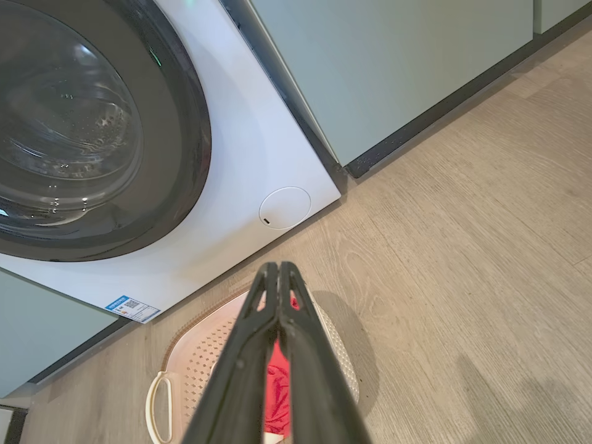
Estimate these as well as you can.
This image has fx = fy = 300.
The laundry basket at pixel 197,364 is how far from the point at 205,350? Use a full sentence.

The point at 205,350 and the laundry basket at pixel 197,364 are 29 mm apart.

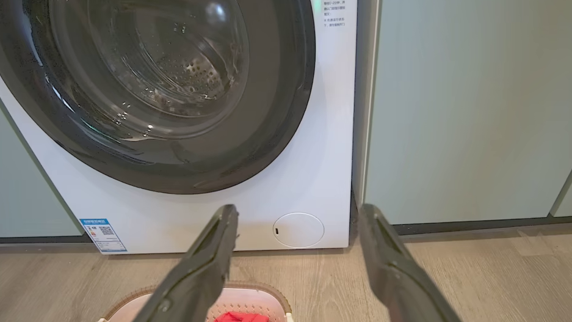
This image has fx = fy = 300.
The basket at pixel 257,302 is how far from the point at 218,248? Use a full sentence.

The point at 218,248 and the basket at pixel 257,302 are 440 mm apart.

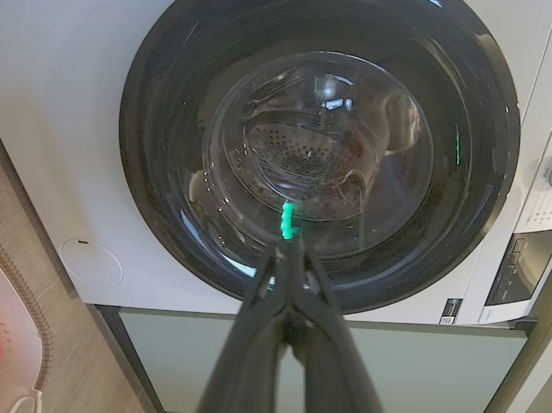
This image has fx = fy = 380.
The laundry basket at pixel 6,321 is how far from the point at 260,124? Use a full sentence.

The point at 260,124 and the laundry basket at pixel 6,321 are 388 mm apart.

